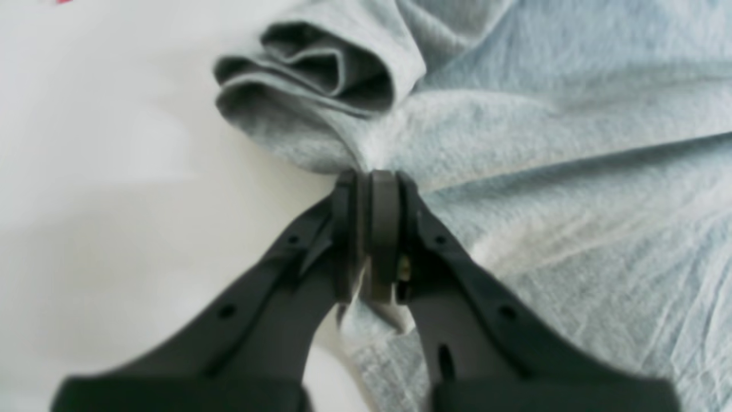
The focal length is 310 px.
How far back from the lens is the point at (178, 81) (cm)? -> 14.4 cm.
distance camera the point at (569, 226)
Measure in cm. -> 15.1 cm.
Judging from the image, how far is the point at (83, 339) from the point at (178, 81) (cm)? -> 14.8 cm.
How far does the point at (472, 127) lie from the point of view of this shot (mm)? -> 146 mm.
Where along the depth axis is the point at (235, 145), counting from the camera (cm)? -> 15.0 cm.
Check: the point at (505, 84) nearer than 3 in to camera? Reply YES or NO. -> NO.
